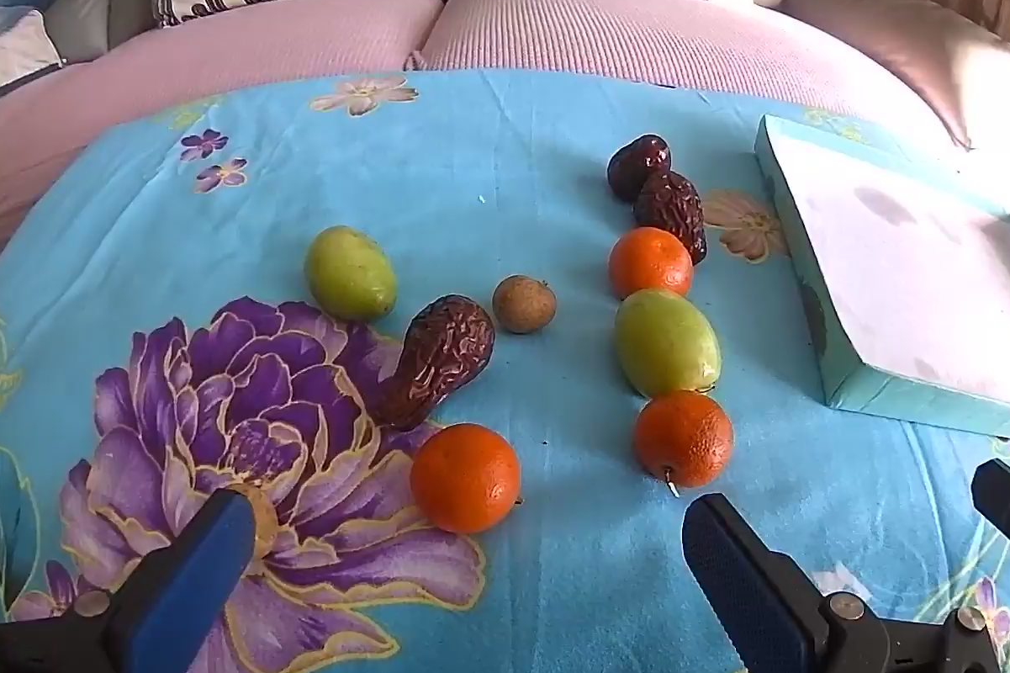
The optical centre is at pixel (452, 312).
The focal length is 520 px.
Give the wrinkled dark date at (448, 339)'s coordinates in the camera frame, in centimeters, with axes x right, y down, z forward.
(-0.6, -0.1, 18.3)
